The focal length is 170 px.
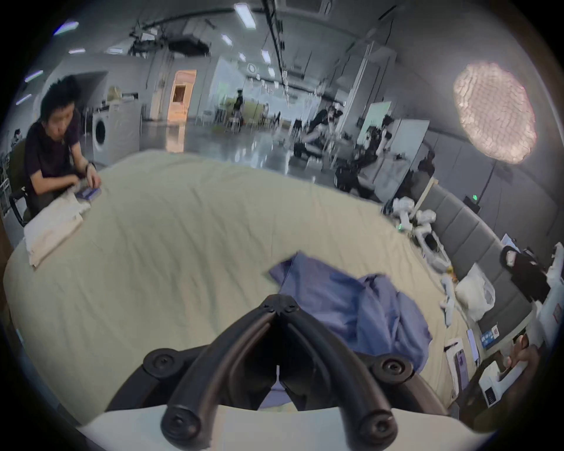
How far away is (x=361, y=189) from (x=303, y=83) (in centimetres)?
549.9

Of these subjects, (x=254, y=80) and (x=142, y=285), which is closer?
(x=142, y=285)

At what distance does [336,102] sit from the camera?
16.836 feet

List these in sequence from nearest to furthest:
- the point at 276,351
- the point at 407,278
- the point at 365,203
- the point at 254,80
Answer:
the point at 276,351 < the point at 407,278 < the point at 365,203 < the point at 254,80

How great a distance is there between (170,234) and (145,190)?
263 millimetres

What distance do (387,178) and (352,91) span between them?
3998mm

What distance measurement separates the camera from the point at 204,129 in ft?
13.89

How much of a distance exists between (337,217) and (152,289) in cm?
66.9

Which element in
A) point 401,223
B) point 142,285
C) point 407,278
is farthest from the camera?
point 401,223

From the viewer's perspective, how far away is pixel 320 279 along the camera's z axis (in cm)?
37.0

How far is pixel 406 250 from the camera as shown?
641 mm

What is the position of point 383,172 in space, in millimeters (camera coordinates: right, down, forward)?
(2036, -1074, 2854)

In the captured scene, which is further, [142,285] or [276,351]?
[142,285]

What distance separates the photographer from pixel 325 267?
1.298ft

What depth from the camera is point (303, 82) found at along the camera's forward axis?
4834 mm

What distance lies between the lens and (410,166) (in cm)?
204.3

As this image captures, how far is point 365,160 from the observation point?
2.34 m

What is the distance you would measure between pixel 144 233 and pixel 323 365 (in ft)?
1.45

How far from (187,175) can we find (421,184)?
3673 millimetres

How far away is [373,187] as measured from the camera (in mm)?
2481

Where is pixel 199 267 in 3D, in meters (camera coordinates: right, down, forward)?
(-0.168, 0.084, 0.304)

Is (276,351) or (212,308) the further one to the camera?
(212,308)

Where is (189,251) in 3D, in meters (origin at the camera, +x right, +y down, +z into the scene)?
(-0.203, 0.057, 0.327)
